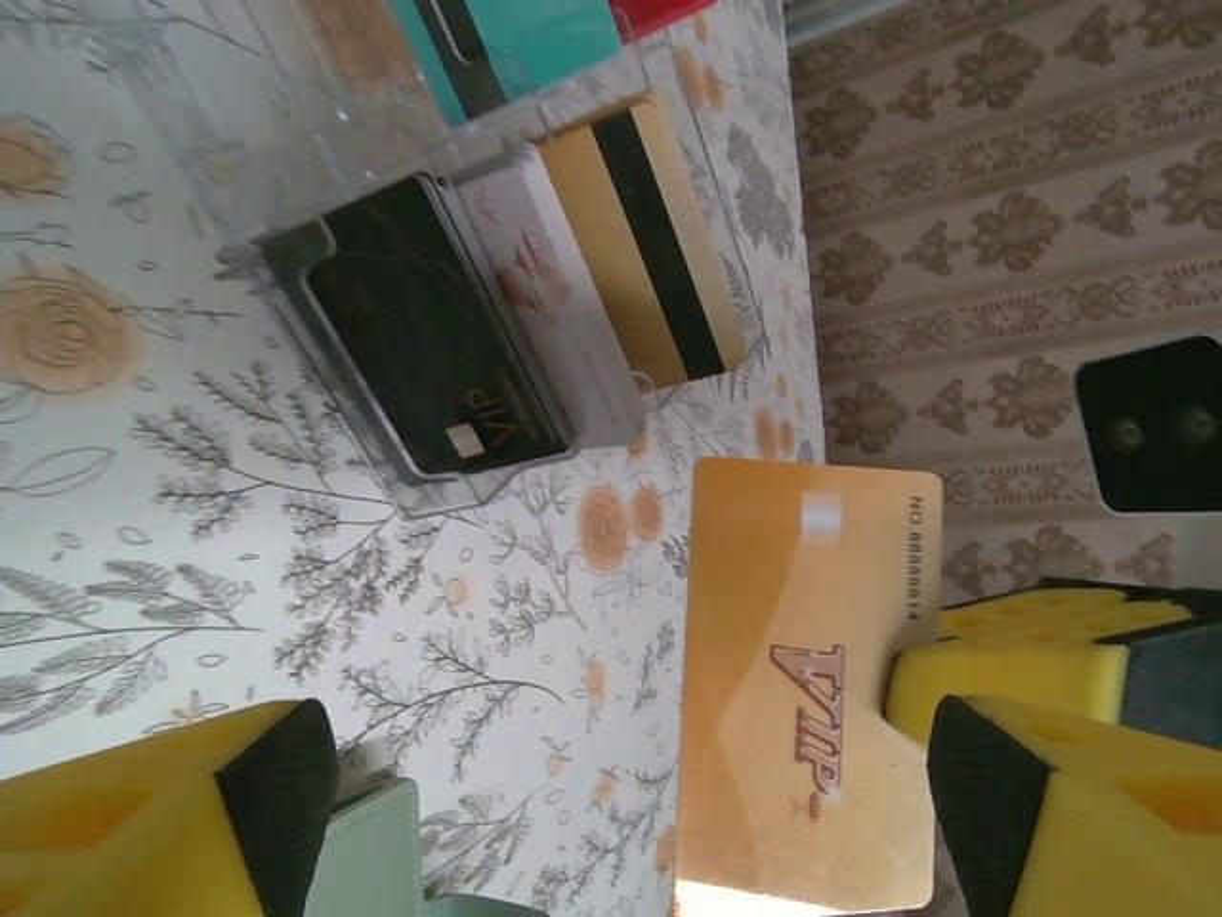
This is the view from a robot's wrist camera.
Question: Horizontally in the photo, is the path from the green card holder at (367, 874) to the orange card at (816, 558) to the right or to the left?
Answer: right

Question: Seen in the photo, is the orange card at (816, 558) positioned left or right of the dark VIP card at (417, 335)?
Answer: right

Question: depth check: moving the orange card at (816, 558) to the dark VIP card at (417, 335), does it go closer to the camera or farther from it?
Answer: farther

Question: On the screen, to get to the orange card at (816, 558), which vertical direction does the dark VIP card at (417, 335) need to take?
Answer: down

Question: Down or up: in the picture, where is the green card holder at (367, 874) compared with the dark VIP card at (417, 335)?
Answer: down

